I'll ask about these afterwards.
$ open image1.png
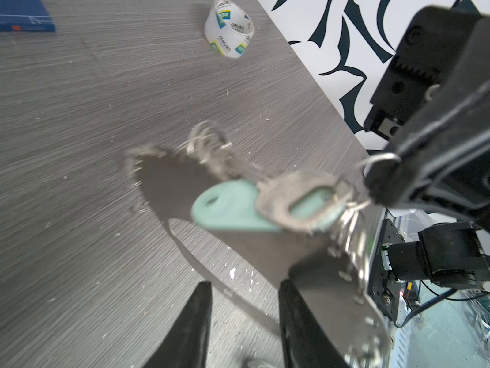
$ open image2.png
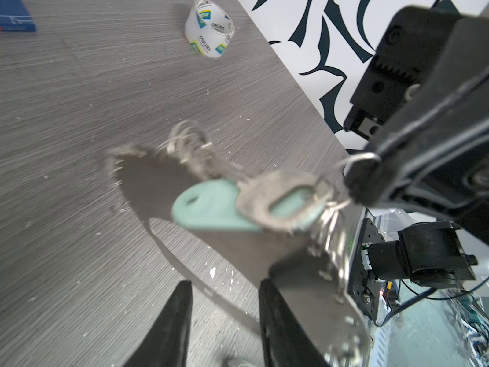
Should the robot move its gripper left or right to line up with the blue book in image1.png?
left
